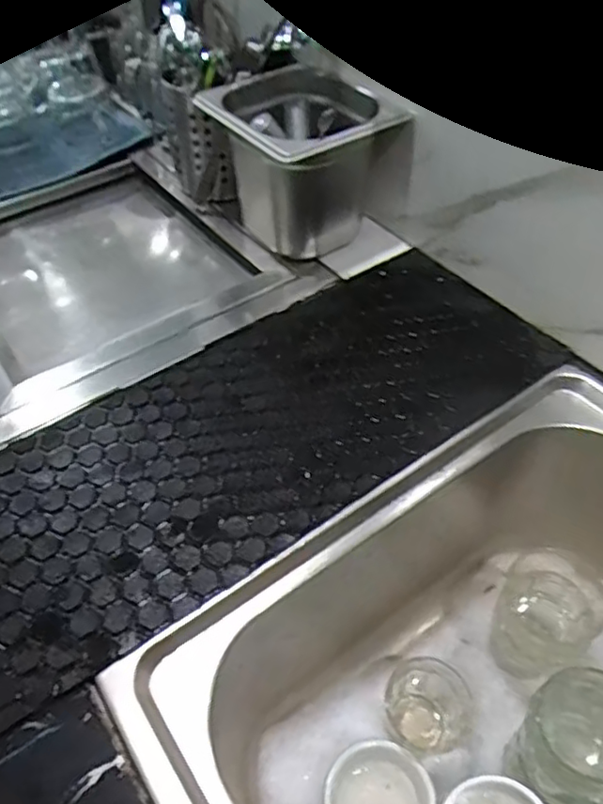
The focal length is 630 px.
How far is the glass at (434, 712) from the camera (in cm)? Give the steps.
Opposite edges: (428, 656), (428, 756)
Actual size ≈ 8.8 cm
Size in pixels = 756 − 656 = 100 px
Distance = focal length × actual size / size in pixels = 630 × 8.8 / 100 = 55.4 cm
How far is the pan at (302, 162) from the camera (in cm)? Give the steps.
Opposite edges: (192, 101), (372, 189)
Actual size ≈ 23.1 cm
Size in pixels = √((372 − 192)² + (189 − 101)²) = 200 px
Distance = focal length × actual size / size in pixels = 630 × 23.1 / 200 = 72.8 cm
